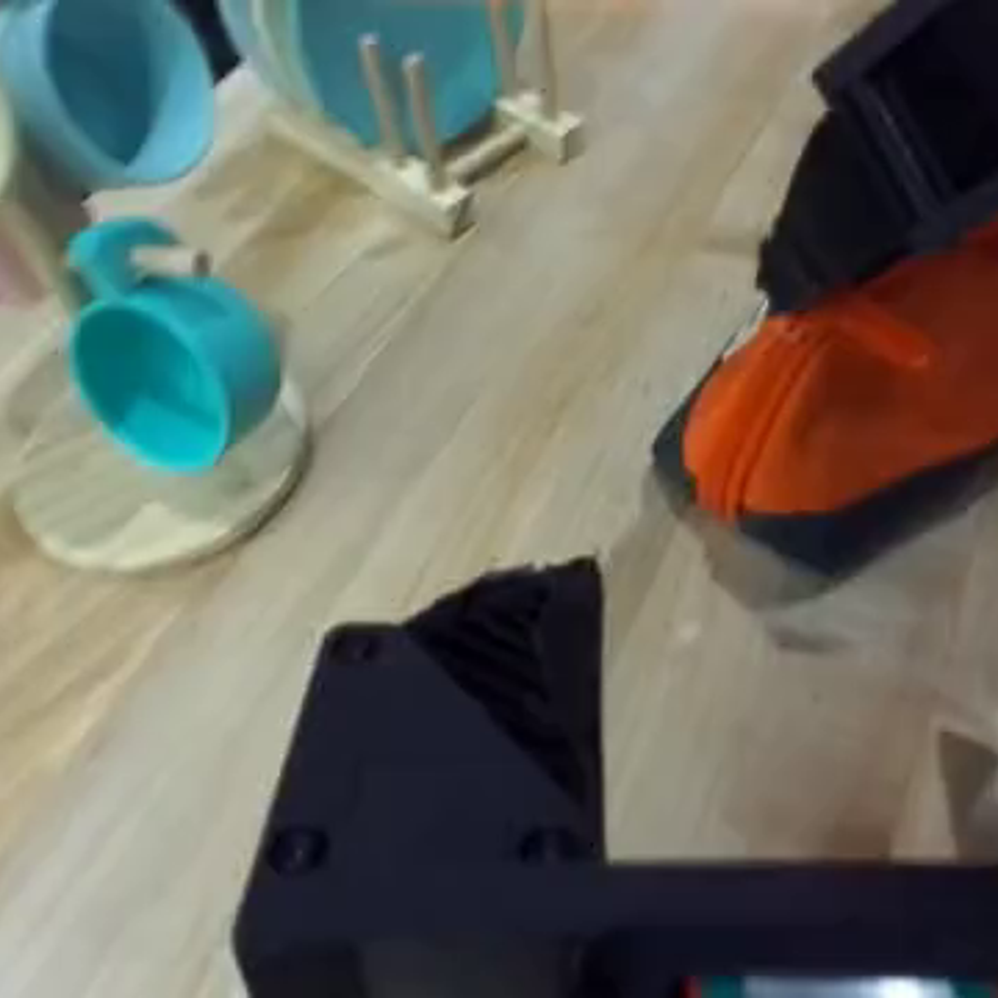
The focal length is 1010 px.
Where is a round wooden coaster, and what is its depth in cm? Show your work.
Location: (117, 517)
Opposite edges: (14, 488), (302, 473)
Apparent size = √((302 − 14)² + (488 − 473)²) = 288 px
Physical size ≈ 10.1 cm
Distance = focal length × physical size / apparent size = 1010 × 10.1 / 288 = 35.4 cm
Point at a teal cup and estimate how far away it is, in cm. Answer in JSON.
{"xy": [173, 336], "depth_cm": 30.5}
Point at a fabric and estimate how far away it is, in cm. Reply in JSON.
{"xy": [880, 386], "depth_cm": 28.4}
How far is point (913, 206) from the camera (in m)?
0.17
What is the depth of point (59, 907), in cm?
27.3
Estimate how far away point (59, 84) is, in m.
0.28
